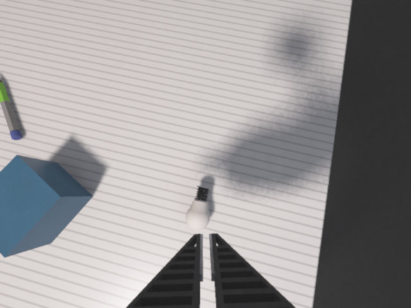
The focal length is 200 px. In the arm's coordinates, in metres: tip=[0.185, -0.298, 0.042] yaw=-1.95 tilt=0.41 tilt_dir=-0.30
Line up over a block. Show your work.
Block: pixel (36, 203)
Spot straight below the gripper: (207, 224)
Error right in the image ≈ -0.136 m
Error up in the image ≈ 0.025 m
Image right, in the arm's axes = (cos(yaw), sin(yaw)) = (cos(-1.95), sin(-1.95)) = (-0.370, -0.929)
Image up, in the arm's axes = (-sin(yaw), cos(yaw)) = (0.929, -0.370)
Move = error right × image right + error up × image up = -0.136 × (-0.370, -0.929) + 0.025 × (0.929, -0.370) = (0.074, 0.117) m
Goal = tip + move = (0.185, -0.298) + (0.074, 0.117) = (0.259, -0.181) m
Distance to move = √(0.074² + 0.117²) = 0.138 m
Lined up before the move (within 0.02 m)? 0.138 ≥ 0.02, so no
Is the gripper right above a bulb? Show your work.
Bulb: pixel (199, 210)
Spot straight below the gripper: (207, 224)
Error right in the image ≈ -0.007 m
Error up in the image ≈ 0.013 m
Image right, in the arm's axes = (cos(yaw), sin(yaw)) = (cos(-1.95), sin(-1.95)) = (-0.370, -0.929)
Image up, in the arm's axes = (-sin(yaw), cos(yaw)) = (0.929, -0.370)
Move = error right × image right + error up × image up = -0.007 × (-0.370, -0.929) + 0.013 × (0.929, -0.370) = (0.015, 0.002) m
Goal = tip + move = (0.185, -0.298) + (0.015, 0.002) = (0.200, -0.296) m
Distance to move = √(0.015² + 0.002²) = 0.015 m
Lined up (within 0.02 m)? 0.015 < 0.02, so yes
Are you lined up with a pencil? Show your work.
Pencil: pixel (9, 113)
Spot straight below the gripper: (207, 224)
Error right in the image ≈ -0.212 m
Error up in the image ≈ 0.119 m
Image right, in the arm's axes = (cos(yaw), sin(yaw)) = (cos(-1.95), sin(-1.95)) = (-0.370, -0.929)
Image up, in the arm's axes = (-sin(yaw), cos(yaw)) = (0.929, -0.370)
Move = error right × image right + error up × image up = -0.212 × (-0.370, -0.929) + 0.119 × (0.929, -0.370) = (0.189, 0.153) m
Goal = tip + move = (0.185, -0.298) + (0.189, 0.153) = (0.374, -0.145) m
Distance to move = √(0.189² + 0.153²) = 0.243 m
Lined up (within 0.02 m)? 0.243 ≥ 0.02, so no
